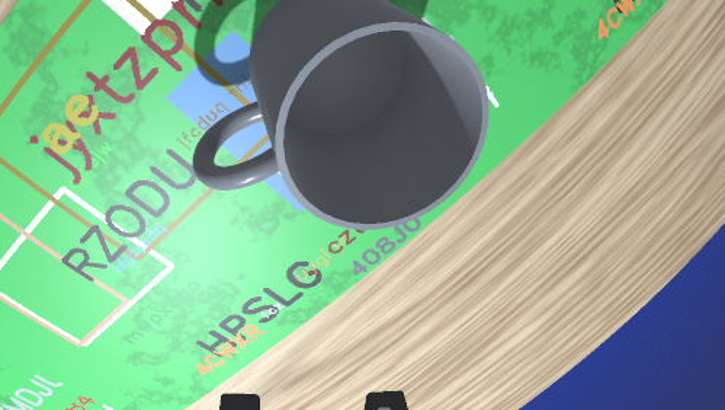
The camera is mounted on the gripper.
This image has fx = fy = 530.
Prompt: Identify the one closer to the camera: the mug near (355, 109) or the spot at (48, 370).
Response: Should be the mug near (355, 109).

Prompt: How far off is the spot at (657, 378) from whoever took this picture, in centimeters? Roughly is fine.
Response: I'd say 221 cm.

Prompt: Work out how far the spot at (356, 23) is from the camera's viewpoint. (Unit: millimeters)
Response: It's about 176 mm away.

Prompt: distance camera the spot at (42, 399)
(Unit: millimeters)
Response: It's about 344 mm away.

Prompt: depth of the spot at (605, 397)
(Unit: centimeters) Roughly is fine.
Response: About 209 cm from the camera.

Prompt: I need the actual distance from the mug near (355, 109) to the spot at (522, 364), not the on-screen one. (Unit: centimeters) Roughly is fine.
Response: Roughly 33 cm in a straight line.

